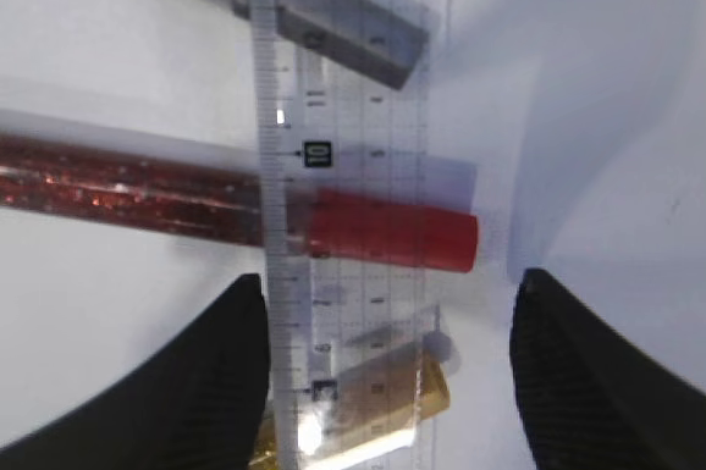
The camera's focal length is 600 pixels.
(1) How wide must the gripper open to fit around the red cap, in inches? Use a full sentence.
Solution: The real width of the red cap is roughly 0.5 inches.
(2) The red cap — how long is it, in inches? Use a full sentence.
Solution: Taking its longest dimension, the red cap measures about 1.3 inches.
